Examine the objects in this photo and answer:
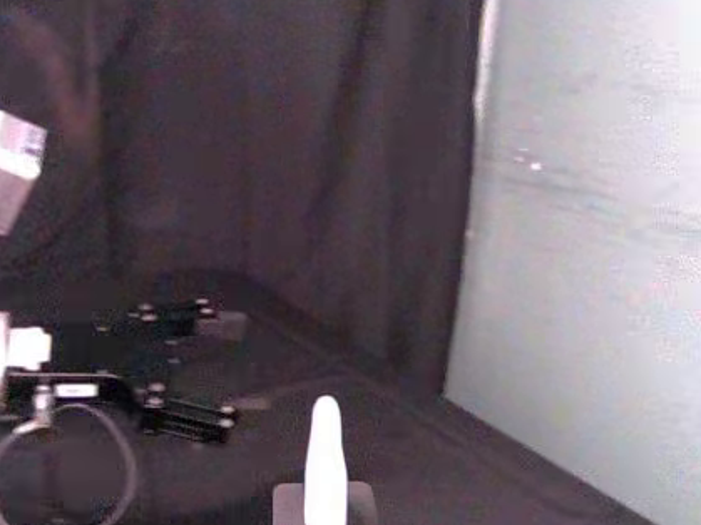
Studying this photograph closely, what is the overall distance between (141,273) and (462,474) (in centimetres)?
52.9

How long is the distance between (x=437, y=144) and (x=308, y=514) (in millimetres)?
814

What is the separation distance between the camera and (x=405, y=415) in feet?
1.96

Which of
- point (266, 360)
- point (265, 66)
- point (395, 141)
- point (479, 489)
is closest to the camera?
point (479, 489)

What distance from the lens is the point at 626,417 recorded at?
32.80 inches

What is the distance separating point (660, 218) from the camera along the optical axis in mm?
773

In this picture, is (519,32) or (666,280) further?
(519,32)

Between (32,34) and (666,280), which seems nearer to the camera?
(32,34)

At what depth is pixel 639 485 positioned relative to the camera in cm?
83.2

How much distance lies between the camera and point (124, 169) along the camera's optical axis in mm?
804

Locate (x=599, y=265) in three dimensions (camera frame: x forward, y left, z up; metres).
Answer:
(0.833, -0.299, -0.003)

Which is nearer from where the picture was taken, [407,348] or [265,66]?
[265,66]

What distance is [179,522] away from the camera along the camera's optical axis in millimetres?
431

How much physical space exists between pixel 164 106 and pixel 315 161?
8.51 inches

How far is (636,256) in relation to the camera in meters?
0.80

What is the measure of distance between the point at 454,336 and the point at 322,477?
897 mm

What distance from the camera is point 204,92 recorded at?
81.9 cm

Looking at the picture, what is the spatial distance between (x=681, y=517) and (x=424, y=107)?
58.4 cm

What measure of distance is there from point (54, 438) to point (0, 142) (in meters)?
0.30

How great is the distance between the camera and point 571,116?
2.744ft

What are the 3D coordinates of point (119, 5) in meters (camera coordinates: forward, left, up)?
(0.728, 0.265, 0.296)

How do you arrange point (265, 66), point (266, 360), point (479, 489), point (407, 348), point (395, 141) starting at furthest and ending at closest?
point (407, 348)
point (395, 141)
point (265, 66)
point (266, 360)
point (479, 489)

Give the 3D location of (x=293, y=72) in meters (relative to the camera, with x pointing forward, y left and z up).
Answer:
(0.851, 0.075, 0.247)
